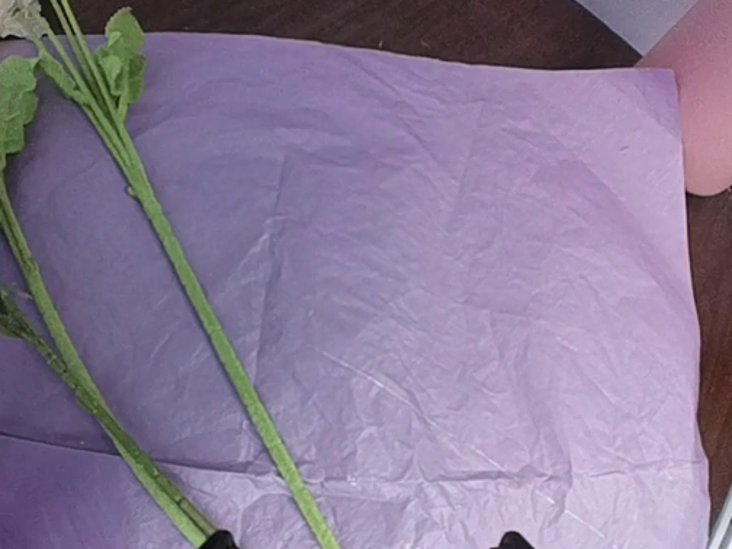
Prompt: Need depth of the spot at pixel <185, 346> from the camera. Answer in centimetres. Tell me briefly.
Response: Estimated at 21.7 cm.

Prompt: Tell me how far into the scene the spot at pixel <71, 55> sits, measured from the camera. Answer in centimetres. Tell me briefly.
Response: It's 26.1 cm away.

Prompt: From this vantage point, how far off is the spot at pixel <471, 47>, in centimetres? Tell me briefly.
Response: About 33.1 cm.

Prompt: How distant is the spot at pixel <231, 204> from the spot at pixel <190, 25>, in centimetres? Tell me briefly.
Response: Roughly 14.9 cm.

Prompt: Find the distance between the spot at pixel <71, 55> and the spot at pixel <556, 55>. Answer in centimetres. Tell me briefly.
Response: Straight line: 35.9 cm.

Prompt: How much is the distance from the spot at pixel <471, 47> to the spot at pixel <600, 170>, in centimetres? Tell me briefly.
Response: Roughly 13.0 cm in a straight line.

